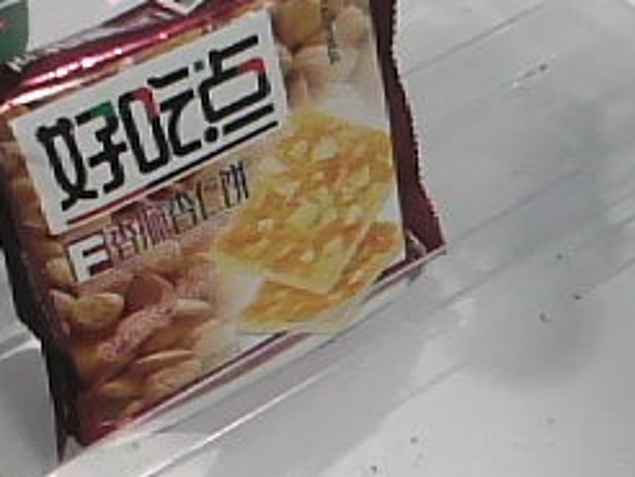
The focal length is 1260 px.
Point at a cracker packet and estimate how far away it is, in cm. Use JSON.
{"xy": [194, 174], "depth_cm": 36.0}
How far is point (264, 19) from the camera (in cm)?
35.1
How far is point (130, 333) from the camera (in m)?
0.375
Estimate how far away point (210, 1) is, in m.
0.352
